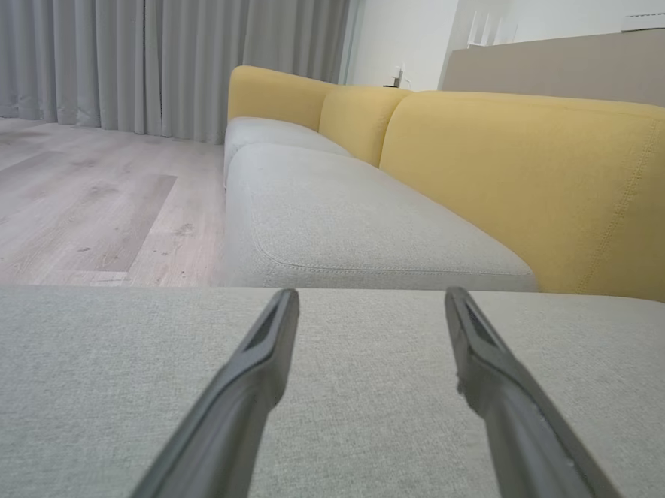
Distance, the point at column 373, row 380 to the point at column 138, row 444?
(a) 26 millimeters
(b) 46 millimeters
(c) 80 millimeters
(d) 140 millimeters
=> d
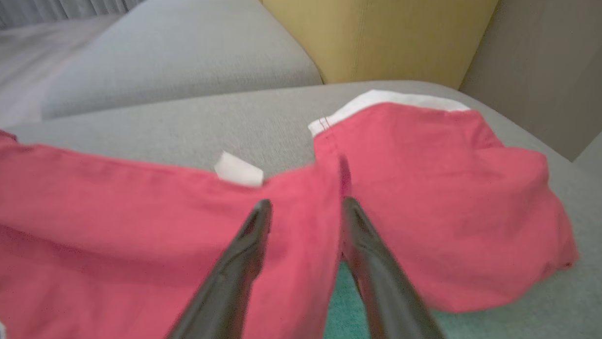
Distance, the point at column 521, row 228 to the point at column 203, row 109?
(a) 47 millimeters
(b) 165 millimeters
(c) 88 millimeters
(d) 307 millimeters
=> d
